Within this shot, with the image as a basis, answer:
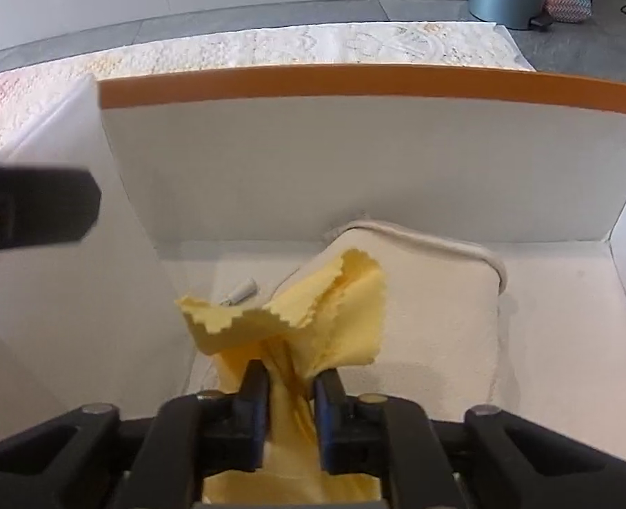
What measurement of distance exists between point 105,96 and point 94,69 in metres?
0.301

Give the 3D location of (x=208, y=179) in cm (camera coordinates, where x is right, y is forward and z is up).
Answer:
(-5.0, 24.5, 3.6)

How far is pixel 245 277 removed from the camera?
0.277m

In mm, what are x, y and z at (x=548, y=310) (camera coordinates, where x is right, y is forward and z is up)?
(122, 247, -29)

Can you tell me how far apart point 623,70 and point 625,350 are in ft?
4.678

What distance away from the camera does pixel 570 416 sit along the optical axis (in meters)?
0.210

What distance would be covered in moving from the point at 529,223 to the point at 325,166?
0.113 metres

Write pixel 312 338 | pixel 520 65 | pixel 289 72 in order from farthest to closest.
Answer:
1. pixel 520 65
2. pixel 289 72
3. pixel 312 338

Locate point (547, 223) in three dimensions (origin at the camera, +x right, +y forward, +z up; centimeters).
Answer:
(12.4, 25.3, 1.6)

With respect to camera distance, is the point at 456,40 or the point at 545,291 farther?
the point at 456,40

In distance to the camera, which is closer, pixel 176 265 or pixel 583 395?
pixel 583 395

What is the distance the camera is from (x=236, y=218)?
0.877 ft

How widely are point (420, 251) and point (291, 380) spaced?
0.487 ft

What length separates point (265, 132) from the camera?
0.223 metres

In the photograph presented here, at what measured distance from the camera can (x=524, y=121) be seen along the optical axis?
21.1 centimetres

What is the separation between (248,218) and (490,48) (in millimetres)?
337

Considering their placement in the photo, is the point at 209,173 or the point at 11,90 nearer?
the point at 209,173

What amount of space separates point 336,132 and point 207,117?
0.057 m

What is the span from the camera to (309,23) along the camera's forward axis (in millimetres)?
1429

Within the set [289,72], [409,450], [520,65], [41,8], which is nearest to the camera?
[409,450]

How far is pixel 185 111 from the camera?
21.5 centimetres

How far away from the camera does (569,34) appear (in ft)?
4.611

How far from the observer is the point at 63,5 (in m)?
1.430
